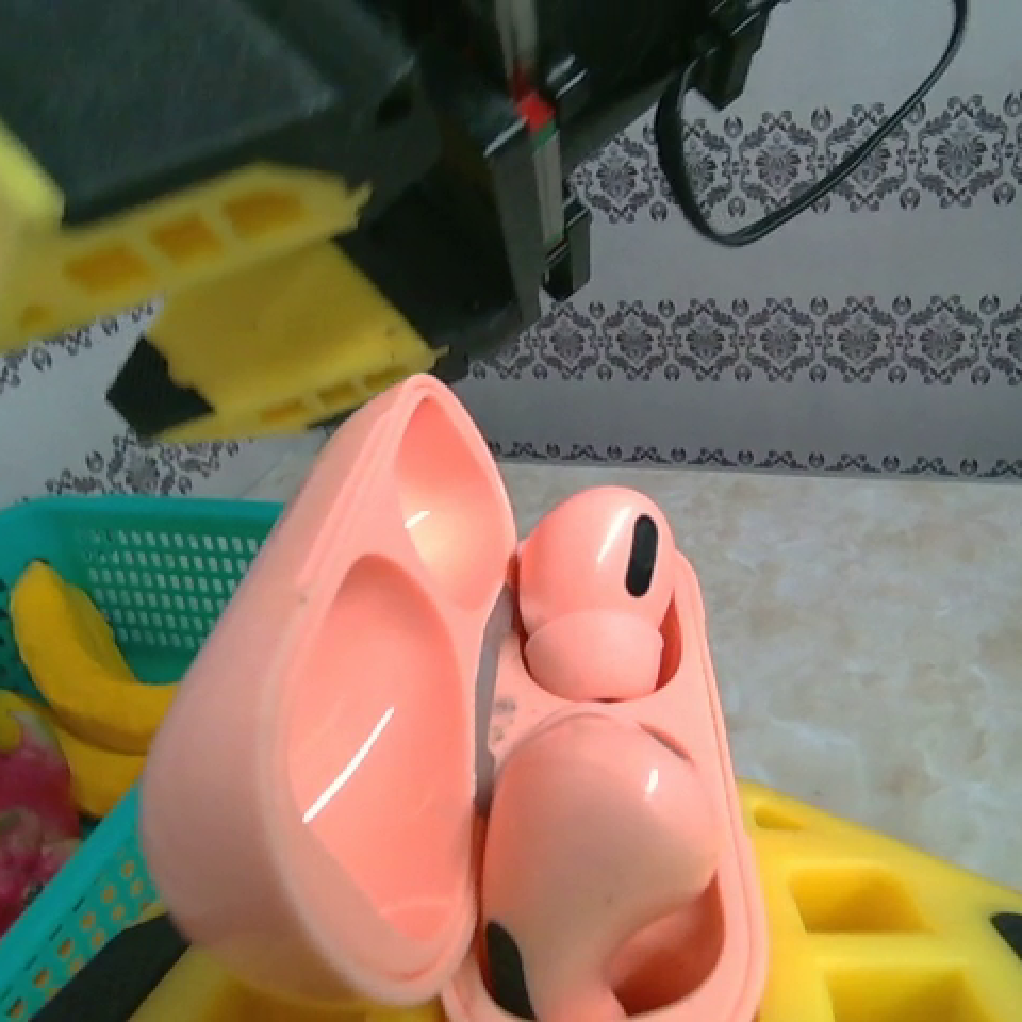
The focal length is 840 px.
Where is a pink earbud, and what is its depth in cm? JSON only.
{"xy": [603, 839], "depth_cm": 5.4}
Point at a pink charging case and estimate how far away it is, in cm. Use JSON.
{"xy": [250, 814], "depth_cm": 4.5}
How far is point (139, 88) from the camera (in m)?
0.101
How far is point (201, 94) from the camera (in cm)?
10.1
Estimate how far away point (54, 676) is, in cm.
42.8
